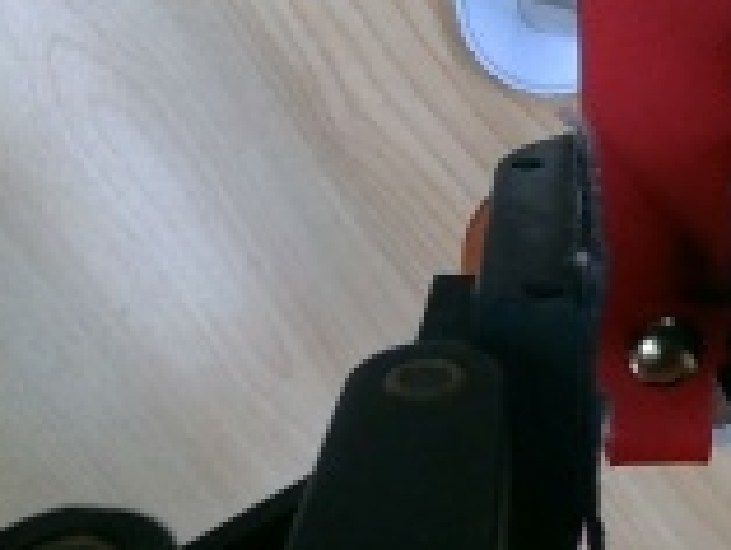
camera range to the surface at (x=388, y=48) = 31.6 cm
camera-nearest of the surface at (x=197, y=128) and the brass rivet at (x=658, y=351) = The brass rivet at (x=658, y=351)
the surface at (x=314, y=137) distance from viewpoint = 32.5 cm
estimated depth of the surface at (x=253, y=11) = 31.6 cm
point-to-point distance the brass rivet at (x=658, y=351)–the surface at (x=253, y=11) = 24.4 cm
the surface at (x=193, y=403) observed depth = 34.9 cm
depth at the surface at (x=495, y=62) = 30.4 cm
depth reading for the surface at (x=193, y=198) = 33.2 cm
